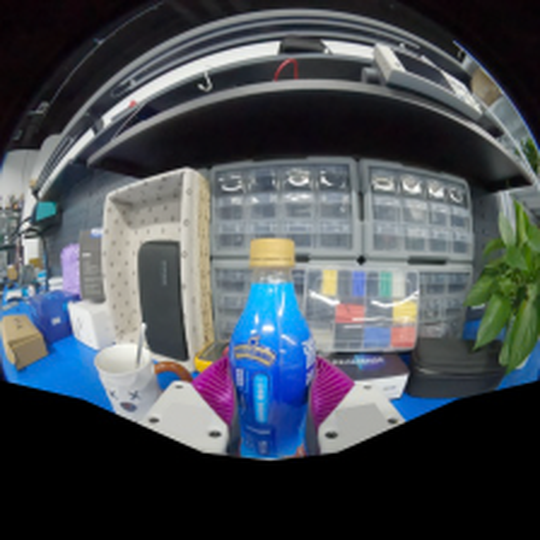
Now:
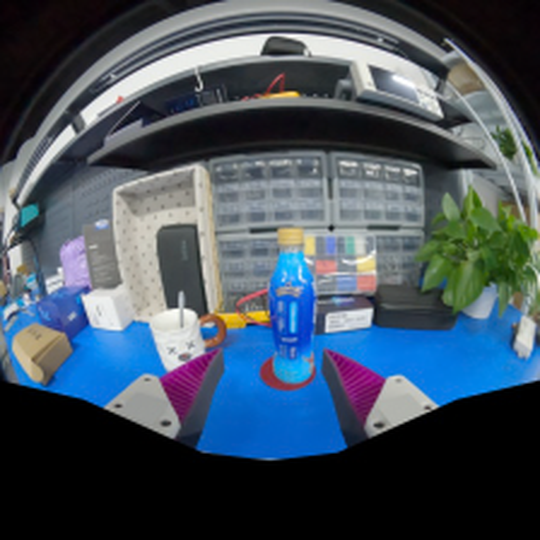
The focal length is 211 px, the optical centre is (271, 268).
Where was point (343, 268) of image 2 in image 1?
[373, 315]
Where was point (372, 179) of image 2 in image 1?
[413, 196]
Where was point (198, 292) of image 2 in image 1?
[177, 328]
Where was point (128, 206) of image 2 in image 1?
[122, 215]
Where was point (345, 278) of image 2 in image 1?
[375, 329]
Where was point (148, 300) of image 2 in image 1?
[135, 324]
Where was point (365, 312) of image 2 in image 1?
[396, 379]
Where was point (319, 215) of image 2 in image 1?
[346, 242]
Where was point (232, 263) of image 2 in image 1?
[229, 297]
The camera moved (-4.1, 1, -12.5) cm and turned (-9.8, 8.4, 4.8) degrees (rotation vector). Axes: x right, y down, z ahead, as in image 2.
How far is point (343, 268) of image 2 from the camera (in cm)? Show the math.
Same point in image 1: (373, 315)
Lens distortion: too large to triangulate
Depth by eye: about 44.1 cm
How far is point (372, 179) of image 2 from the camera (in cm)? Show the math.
Same point in image 1: (413, 196)
Lens distortion: too large to triangulate
Depth by eye: about 43.6 cm
